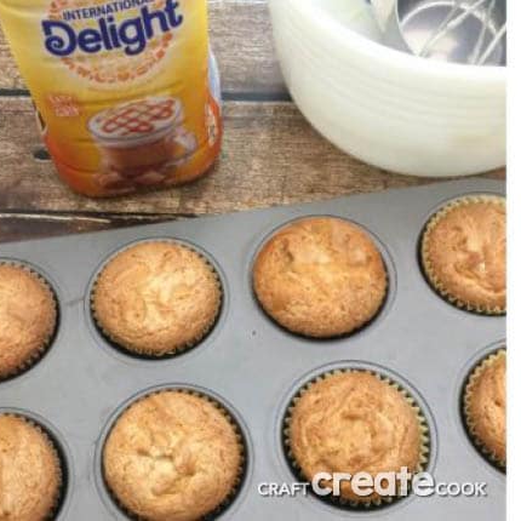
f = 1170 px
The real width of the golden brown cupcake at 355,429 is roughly 6.7 cm.
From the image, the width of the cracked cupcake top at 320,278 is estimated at 6.7 cm.
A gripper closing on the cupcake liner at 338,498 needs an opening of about 7.2 cm.
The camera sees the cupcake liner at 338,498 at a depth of 55.7 cm.
